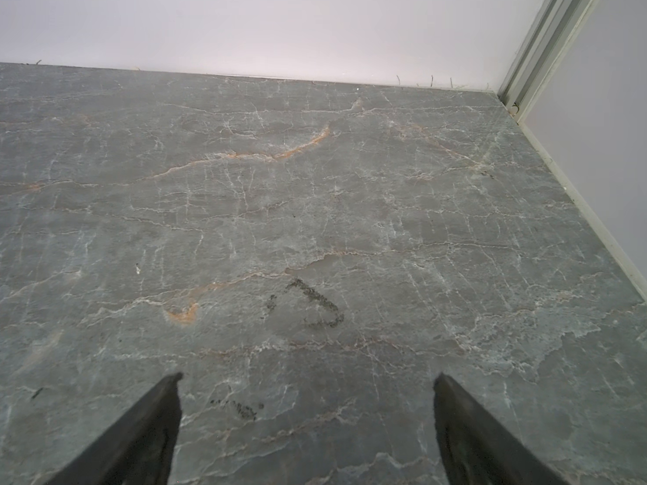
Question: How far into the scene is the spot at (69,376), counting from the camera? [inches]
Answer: 6.1 in

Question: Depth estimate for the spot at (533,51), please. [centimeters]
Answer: 37.0 cm

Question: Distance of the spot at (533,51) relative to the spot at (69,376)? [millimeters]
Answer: 536 mm

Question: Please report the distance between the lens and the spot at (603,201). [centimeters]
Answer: 29.5 cm

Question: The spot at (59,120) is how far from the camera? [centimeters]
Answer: 28.1 cm

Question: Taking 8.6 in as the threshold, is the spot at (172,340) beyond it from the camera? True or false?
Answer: false

